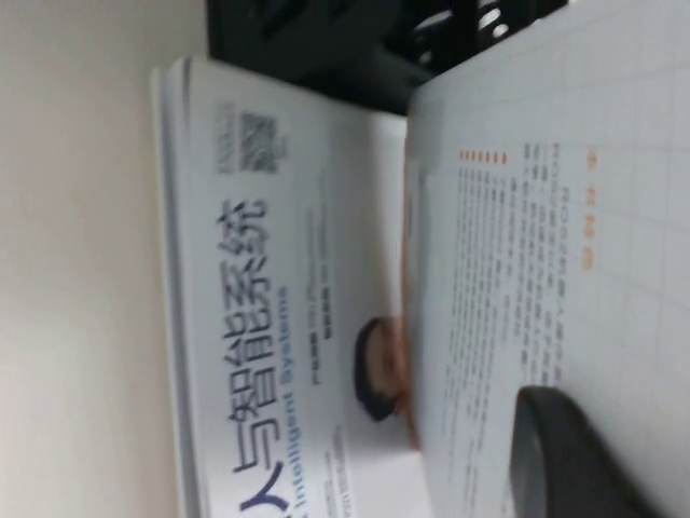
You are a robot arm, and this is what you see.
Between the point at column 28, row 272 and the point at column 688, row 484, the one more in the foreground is the point at column 688, row 484.
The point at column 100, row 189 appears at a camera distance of 0.28 meters.
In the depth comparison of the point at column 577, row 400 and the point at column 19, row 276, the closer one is the point at column 577, row 400.
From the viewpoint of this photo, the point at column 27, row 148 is 0.25 meters away.
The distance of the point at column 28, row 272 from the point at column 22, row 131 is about 0.05 meters.
